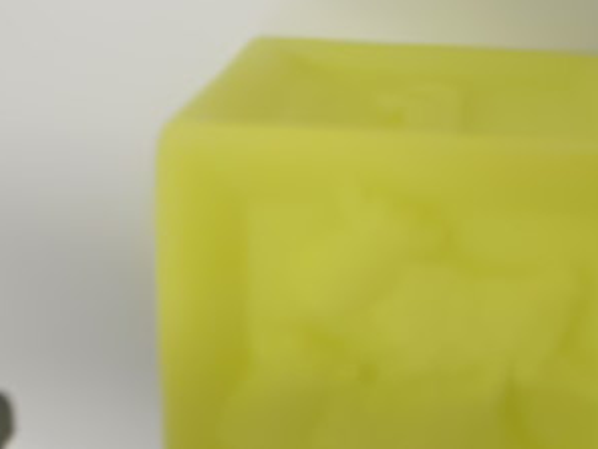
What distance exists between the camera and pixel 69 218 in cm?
16.3

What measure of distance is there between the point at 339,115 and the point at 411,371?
2.9cm

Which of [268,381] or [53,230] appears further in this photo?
[53,230]

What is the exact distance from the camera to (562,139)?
10.3cm

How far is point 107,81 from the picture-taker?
15.5 centimetres

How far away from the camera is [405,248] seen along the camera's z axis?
10.7 cm

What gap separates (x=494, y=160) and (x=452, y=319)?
1.8cm

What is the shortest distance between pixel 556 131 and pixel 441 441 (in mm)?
36

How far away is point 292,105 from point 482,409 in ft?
0.13

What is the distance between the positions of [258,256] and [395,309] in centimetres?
1.5

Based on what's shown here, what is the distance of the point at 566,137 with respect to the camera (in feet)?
0.34

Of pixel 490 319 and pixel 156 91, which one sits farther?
pixel 156 91

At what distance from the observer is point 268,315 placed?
0.11 meters

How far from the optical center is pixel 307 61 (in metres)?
0.14

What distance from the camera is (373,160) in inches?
4.12

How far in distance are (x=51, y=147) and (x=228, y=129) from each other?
6.1 cm

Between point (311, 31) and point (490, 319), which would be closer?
point (490, 319)

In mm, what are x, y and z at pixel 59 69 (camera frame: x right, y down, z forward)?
(-35, -23, 156)

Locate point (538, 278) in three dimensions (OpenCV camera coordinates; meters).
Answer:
(0.025, 0.006, 0.105)

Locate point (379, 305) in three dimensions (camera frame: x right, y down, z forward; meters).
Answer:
(0.009, 0.009, 0.109)

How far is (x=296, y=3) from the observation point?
14.8cm
